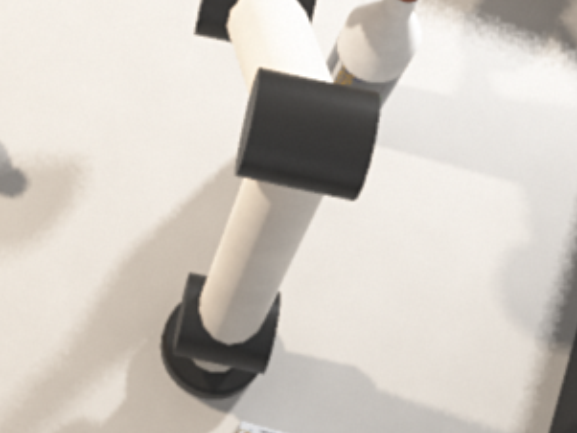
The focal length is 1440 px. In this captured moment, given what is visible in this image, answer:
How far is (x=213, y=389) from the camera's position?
145.4 centimetres

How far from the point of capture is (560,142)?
1643mm

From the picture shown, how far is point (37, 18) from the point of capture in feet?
5.190

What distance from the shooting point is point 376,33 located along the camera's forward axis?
1398mm

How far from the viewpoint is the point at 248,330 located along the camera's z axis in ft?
4.376

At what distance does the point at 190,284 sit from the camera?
1366mm
